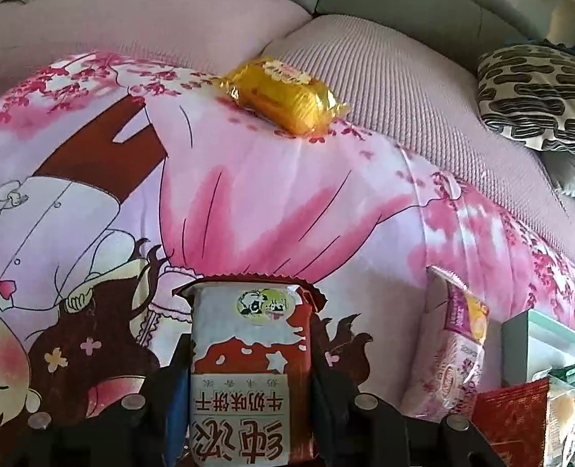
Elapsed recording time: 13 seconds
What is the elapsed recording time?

The elapsed recording time is 13 seconds.

Camera distance of the printed blanket @ (272, 196)? Use centimeters. Number only.

21.5

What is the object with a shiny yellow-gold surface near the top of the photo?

It appears to be a small wrapped packet.

Has the red biscuit packet @ (250, 388) got more than 20 centimetres of space between it and the camera? Reply YES or NO.

NO.

how far away is the point at (78, 247) from the camera in this shot
Use centimeters. Number only.

15.0

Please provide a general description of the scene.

Several wrapped packets rest on a fabric with a colourful print, in front of a ribbed, cushioned surface. Part of a dark gripper is visible at the bottom edge, close to one of the packets. A dark and light patterned item lies in the upper right corner.

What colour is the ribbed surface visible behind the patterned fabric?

Pale pinkish grey.

Is the point at (214, 41) more distant from the camera than 80 centimetres? Reply YES or NO.

NO.

